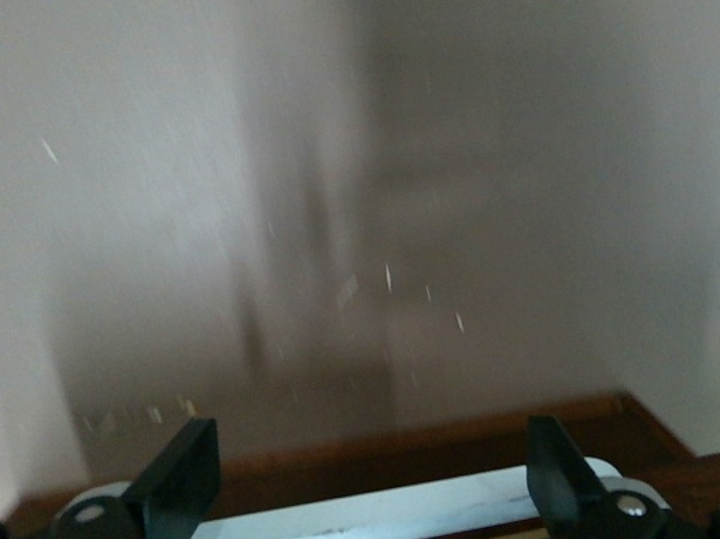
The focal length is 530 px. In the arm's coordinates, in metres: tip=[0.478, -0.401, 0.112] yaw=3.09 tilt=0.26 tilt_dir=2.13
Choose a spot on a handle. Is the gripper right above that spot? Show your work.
Handle: pixel (405, 512)
Going straight down, the gripper lands at: (352, 285)
Offset right in the picture ≈ 0.008 m
Offset up in the picture ≈ -0.028 m
Picture right, in the arm's axes = (cos(yaw), sin(yaw)) = (cos(3.09), sin(3.09)) = (-0.999, 0.052)
Picture up, in the arm's axes = (-sin(yaw), cos(yaw)) = (-0.052, -0.999)
Move = offset right × picture right + offset up × picture up = 0.008 × (-0.999, 0.052) + (-0.028) × (-0.052, -0.999) = (-0.007, 0.028) m
New position = tip + move = (0.478, -0.401) + (-0.007, 0.028) = (0.471, -0.373) m
Distance to move = √((-0.007)² + 0.028²) = 0.029 m
Lined up (within 0.02 m)? 0.029 ≥ 0.02, so no
